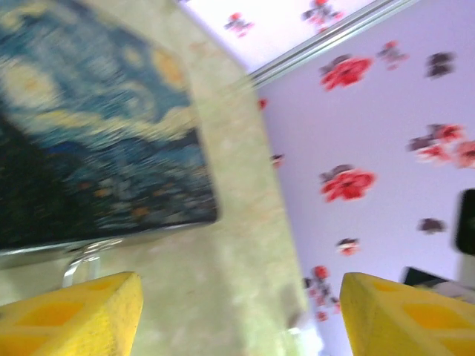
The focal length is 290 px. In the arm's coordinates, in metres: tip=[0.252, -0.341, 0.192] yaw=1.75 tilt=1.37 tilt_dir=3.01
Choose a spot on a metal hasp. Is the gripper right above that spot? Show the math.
Metal hasp: at (87, 254)
Where the gripper would land: (69, 310)
Gap right in the picture ~ 0.008 m
Gap up in the picture ~ 0.037 m
Picture right, in the arm's axes = (cos(yaw), sin(yaw)) = (cos(1.75), sin(1.75)) = (-0.178, 0.984)
Picture up, in the arm's axes = (-sin(yaw), cos(yaw)) = (-0.984, -0.178)
Move = gap right * picture right + gap up * picture up = 0.008 * (-0.178, 0.984) + 0.037 * (-0.984, -0.178) = (-0.038, 0.001) m
New position = tip + move = (0.252, -0.341) + (-0.038, 0.001) = (0.214, -0.340) m
Length of the move = sqrt((-0.038)**2 + 0.001**2) = 0.038 m
Lined up (within 0.02 m)? 0.038 >= 0.02, so no
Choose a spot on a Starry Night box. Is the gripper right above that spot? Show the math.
Starry Night box: at (102, 161)
Where the gripper would land: (69, 310)
Gap right in the picture ~ -0.015 m, ignoring height (the point only appears right of the landing spot because of the viewpoint)
Gap up in the picture ~ 0.085 m
Picture right, in the arm's axes = (cos(yaw), sin(yaw)) = (cos(1.75), sin(1.75)) = (-0.178, 0.984)
Picture up, in the arm's axes = (-sin(yaw), cos(yaw)) = (-0.984, -0.178)
Move = gap right * picture right + gap up * picture up = -0.015 * (-0.178, 0.984) + 0.085 * (-0.984, -0.178) = (-0.081, -0.030) m
New position = tip + move = (0.252, -0.341) + (-0.081, -0.030) = (0.171, -0.371) m
Length of the move = sqrt((-0.081)**2 + (-0.030)**2) = 0.086 m
Lined up (within 0.02 m)? 0.086 >= 0.02, so no
